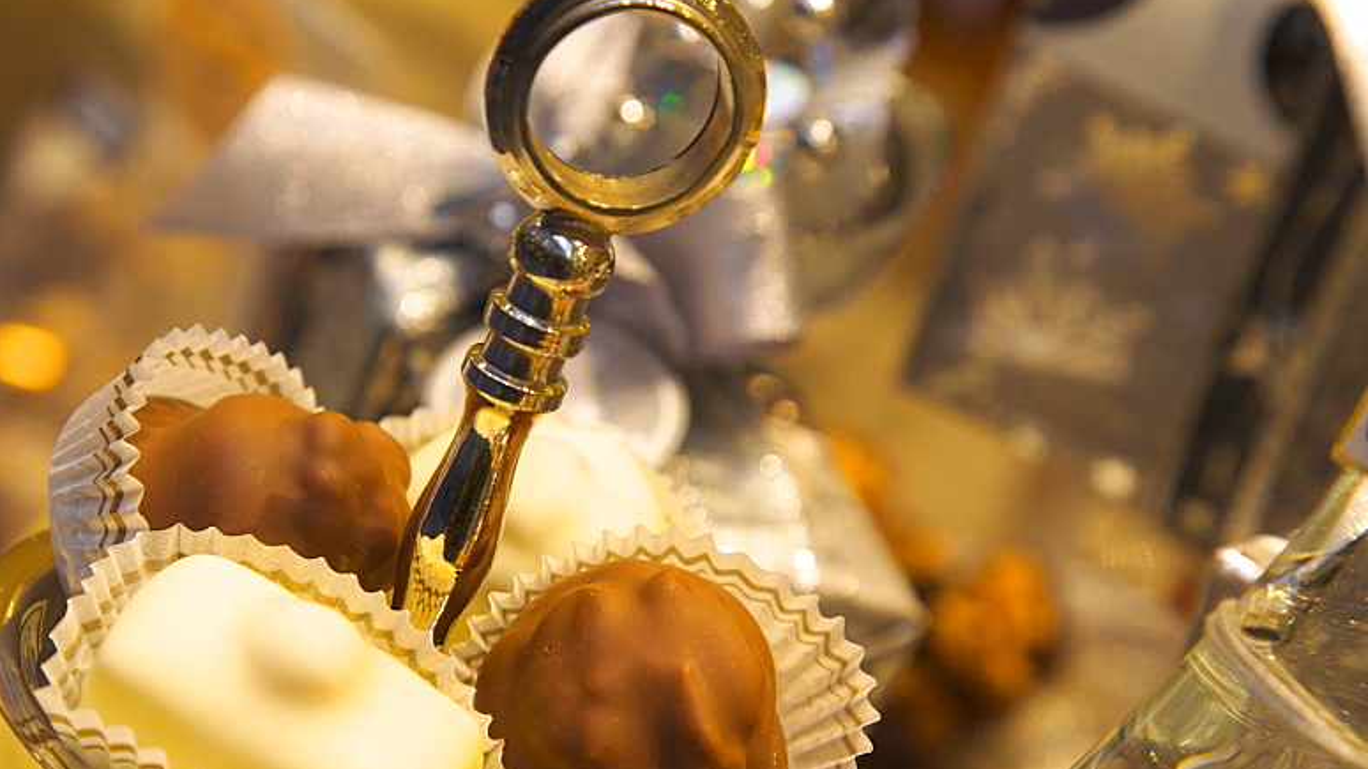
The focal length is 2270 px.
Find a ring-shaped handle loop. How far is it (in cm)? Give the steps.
Location: (644, 186)
Edges: (488, 129), (764, 62)
Size in the image = √((764 − 488)² + (129 − 62)²) = 284 px
Actual size ≈ 2.2 cm
Distance from the camera = focal length × actual size ÷ size in the image = 2270 × 2.2 ÷ 284 = 17.6 cm
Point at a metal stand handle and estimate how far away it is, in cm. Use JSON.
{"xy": [562, 257], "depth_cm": 18.1}
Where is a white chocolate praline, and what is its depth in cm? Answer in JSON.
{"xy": [292, 725], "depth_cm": 18.1}
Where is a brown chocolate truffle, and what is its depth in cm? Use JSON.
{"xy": [637, 734], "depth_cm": 18.7}
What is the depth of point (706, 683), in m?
0.187
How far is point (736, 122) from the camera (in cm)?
17.7
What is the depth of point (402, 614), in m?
0.191
